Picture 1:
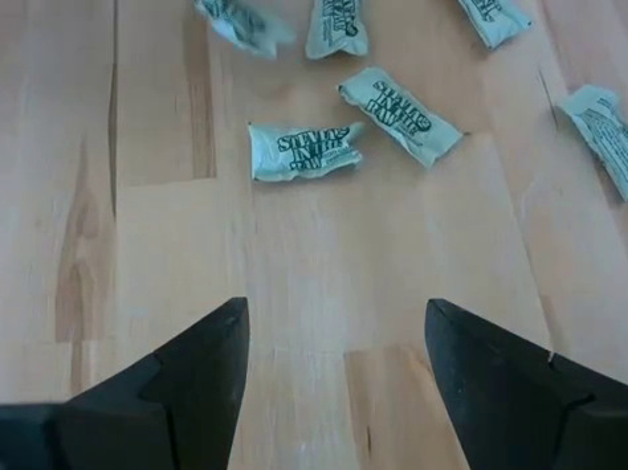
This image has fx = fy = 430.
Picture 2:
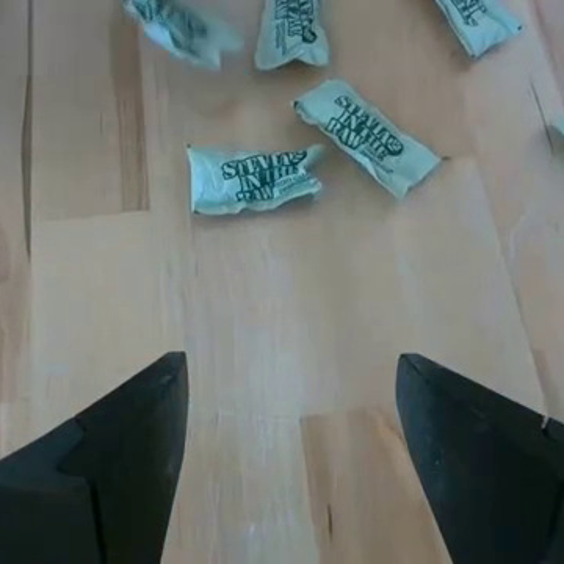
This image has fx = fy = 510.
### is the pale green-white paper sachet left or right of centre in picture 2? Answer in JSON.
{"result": "right"}

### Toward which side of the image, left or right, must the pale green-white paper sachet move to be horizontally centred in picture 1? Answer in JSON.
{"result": "left"}

